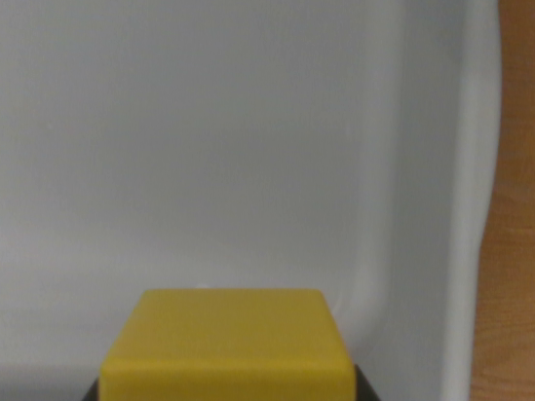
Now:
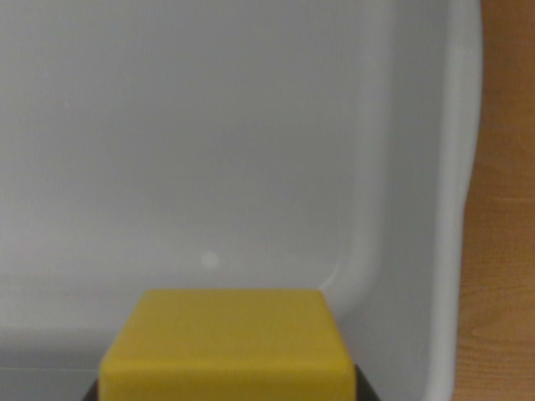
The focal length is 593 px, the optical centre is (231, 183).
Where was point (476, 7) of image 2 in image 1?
[494, 32]
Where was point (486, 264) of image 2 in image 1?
[499, 299]
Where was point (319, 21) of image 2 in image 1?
[321, 39]
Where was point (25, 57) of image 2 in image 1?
[7, 75]
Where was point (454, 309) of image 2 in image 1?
[467, 359]
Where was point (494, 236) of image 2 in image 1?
[507, 269]
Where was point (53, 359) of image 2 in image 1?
[35, 397]
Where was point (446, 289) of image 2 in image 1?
[459, 337]
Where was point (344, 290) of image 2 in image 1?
[347, 325]
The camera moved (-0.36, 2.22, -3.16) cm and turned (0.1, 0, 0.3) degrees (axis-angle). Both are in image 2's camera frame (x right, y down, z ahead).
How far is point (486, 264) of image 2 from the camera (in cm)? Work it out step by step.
Same point in image 1: (499, 299)
Lens distortion: small
With the camera's turn undone = (499, 299) rotated by (-0.1, 0, -0.3) degrees = (500, 299)
Disparity in y = 299 - 264 = 35 px
Pixels from centre = 299 - 183 = 116 px
Depth = (focal length * move down - pixels from centre * move ahead) / disparity = (593 * 2.22 - 116 * (-3.16)) / 35 = (1316.46 - (-366.56)) / 35 = 1683.02 / 35 = 48.1 cm
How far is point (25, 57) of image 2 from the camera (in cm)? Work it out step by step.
Same point in image 1: (7, 75)
Lens distortion: small
With the camera's turn undone = (7, 75) rotated by (-0.1, 0, -0.3) degrees = (7, 77)
Disparity in y = 77 - 57 = 20 px
Pixels from centre = 77 - 183 = -106 px
Depth = (focal length * move down - pixels from centre * move ahead) / disparity = (593 * 2.22 - (-106) * (-3.16)) / 20 = (1316.46 - 334.96) / 20 = 981.5 / 20 = 49.1 cm
